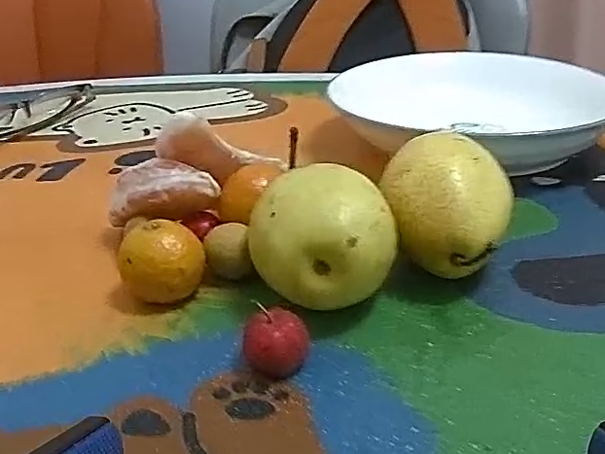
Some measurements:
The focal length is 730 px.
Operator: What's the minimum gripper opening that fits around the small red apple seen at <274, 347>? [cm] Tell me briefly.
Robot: Close to 2.5 centimeters.
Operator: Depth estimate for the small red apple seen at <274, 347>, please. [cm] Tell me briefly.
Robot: About 26.7 centimeters.
